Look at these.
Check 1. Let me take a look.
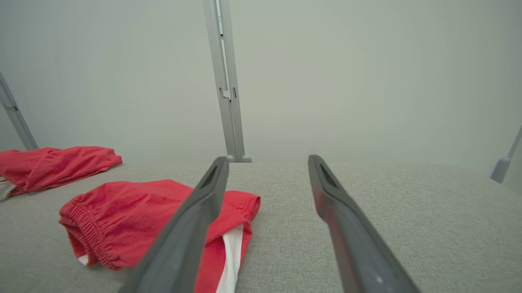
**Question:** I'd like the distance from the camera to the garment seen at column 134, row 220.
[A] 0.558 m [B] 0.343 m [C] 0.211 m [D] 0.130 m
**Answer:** [C] 0.211 m

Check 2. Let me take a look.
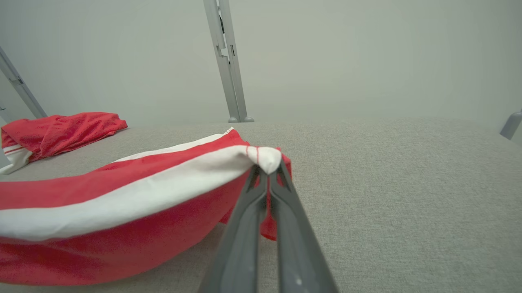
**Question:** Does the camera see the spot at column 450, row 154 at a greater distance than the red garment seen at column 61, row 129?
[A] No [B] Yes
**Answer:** [A] No

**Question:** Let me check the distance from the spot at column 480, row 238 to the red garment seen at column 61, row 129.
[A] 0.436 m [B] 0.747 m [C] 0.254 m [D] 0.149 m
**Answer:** [B] 0.747 m

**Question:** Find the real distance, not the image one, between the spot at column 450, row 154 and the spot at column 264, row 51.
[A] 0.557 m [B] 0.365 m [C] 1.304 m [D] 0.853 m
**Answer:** [A] 0.557 m

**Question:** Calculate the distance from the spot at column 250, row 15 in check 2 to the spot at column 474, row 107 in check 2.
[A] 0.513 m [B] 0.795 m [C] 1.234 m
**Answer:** [B] 0.795 m

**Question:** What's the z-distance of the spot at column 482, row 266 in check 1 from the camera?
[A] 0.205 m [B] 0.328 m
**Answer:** [A] 0.205 m

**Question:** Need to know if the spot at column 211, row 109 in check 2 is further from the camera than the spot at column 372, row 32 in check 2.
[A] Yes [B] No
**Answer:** [A] Yes

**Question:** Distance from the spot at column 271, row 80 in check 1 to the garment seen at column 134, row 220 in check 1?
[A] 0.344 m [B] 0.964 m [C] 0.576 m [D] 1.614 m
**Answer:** [C] 0.576 m

